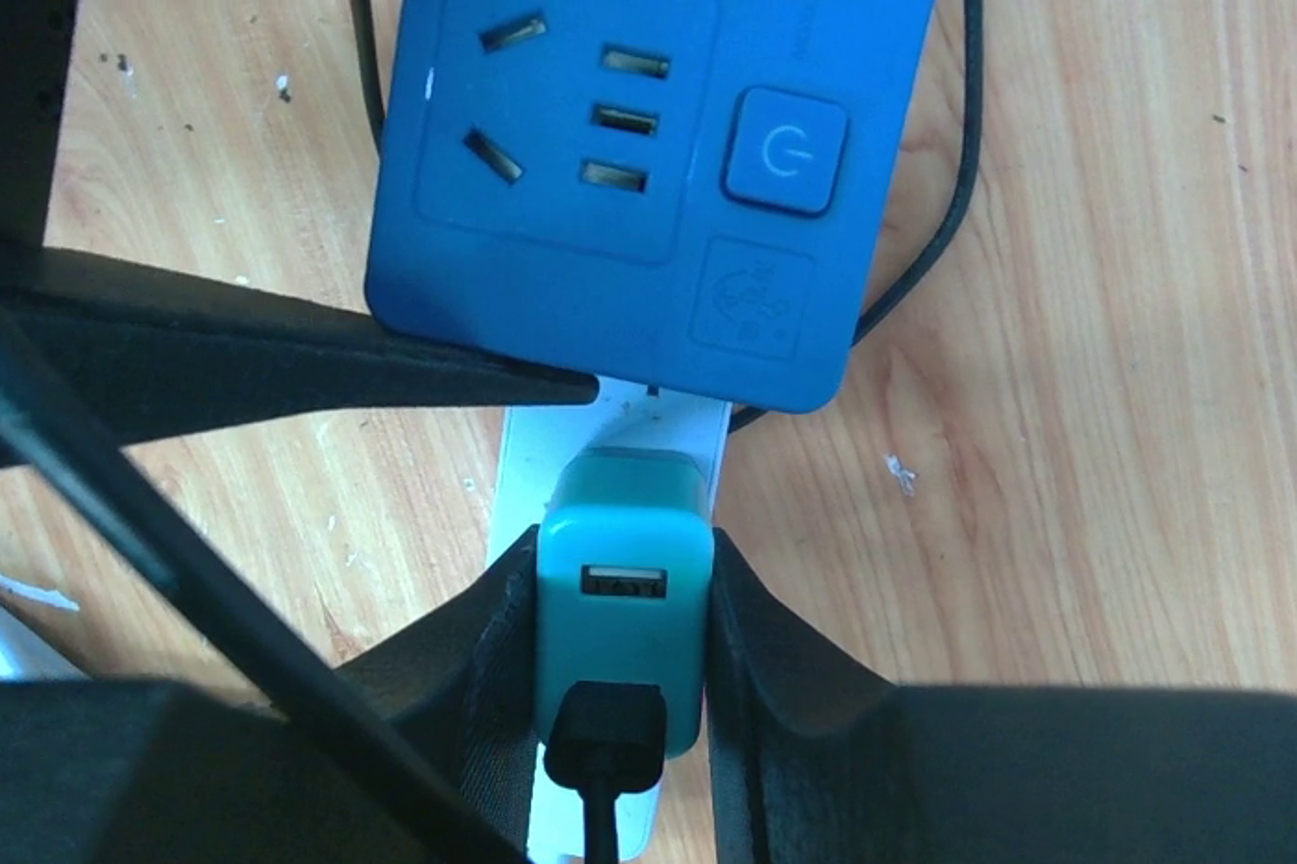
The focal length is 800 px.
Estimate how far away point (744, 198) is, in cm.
9.0
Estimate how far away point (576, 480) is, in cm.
12.7
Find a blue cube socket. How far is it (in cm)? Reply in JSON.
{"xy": [637, 165], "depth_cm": 9.1}
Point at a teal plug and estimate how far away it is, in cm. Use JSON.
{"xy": [626, 544], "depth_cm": 11.5}
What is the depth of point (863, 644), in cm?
19.2
